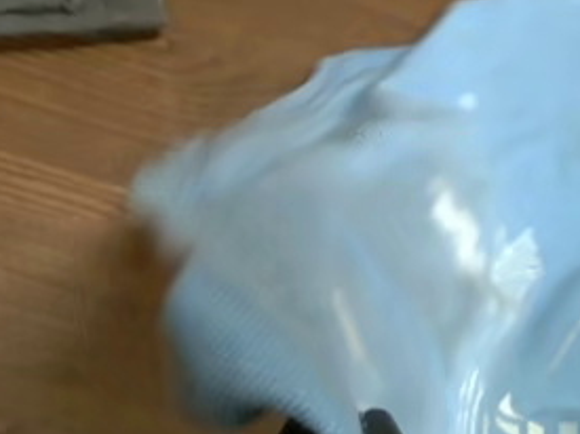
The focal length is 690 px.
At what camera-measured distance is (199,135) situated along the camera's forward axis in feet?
1.652

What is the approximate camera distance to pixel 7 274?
0.452m

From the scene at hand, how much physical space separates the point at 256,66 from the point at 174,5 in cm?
7.7

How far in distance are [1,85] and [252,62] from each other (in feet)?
0.580

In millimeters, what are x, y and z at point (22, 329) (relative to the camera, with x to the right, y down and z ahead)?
(-166, 70, 445)

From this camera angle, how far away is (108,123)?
1.611 feet

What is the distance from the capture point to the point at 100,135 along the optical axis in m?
0.488

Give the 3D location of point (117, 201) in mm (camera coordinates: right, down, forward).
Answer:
(-117, -11, 478)

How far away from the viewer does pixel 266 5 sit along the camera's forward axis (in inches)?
21.38

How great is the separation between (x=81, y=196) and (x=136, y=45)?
4.80 inches

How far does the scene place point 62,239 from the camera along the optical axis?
1.522 feet

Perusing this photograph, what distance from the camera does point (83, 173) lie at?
1.569 ft

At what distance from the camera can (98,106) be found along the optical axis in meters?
0.493

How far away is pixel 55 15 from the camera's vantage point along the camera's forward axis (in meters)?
0.464

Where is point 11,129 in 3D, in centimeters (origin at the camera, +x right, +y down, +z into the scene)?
(-18.6, -5.9, 47.6)

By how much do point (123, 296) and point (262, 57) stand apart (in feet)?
0.681
